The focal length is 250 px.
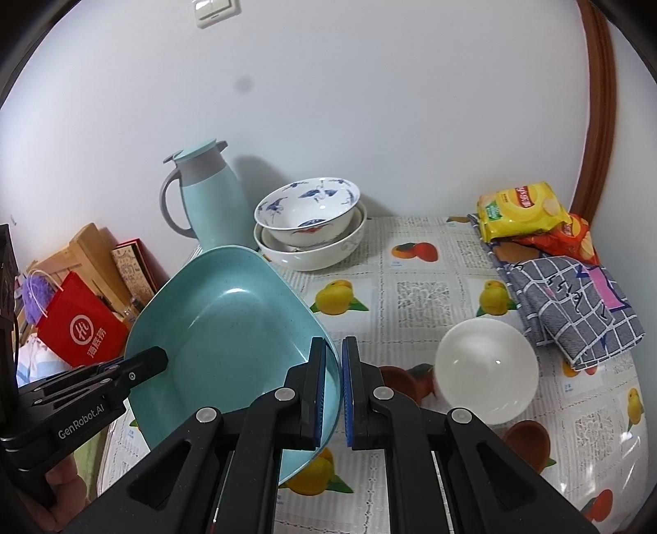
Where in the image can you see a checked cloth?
[575, 312]

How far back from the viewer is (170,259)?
0.670m

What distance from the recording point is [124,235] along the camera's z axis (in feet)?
2.003

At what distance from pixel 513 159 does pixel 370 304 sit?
1.451 feet

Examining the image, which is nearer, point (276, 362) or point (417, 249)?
point (276, 362)

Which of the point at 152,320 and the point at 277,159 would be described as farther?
the point at 277,159

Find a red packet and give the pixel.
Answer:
(575,238)

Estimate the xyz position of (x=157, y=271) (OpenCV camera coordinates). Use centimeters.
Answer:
(-60.1, -2.9, 71.1)

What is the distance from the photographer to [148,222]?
578 mm

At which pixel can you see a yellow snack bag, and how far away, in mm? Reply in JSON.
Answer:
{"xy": [522, 210], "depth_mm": 344}

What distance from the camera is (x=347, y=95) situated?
364mm

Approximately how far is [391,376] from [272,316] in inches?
6.68

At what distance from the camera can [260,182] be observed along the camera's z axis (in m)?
0.494

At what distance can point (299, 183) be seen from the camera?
1.534ft

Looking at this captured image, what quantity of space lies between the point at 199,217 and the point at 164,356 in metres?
0.324

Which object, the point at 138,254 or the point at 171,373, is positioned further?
the point at 138,254

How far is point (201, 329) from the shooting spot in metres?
0.155

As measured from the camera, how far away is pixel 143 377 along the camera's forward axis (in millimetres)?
118

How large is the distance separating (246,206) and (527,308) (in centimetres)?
50.3

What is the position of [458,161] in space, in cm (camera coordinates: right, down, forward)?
(25.1, -23.8, 42.4)
